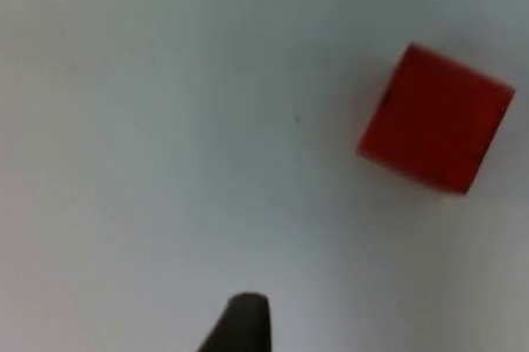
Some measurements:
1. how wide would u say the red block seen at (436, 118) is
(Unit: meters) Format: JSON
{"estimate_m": 0.048}
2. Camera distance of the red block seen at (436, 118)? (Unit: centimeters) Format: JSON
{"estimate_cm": 29.0}
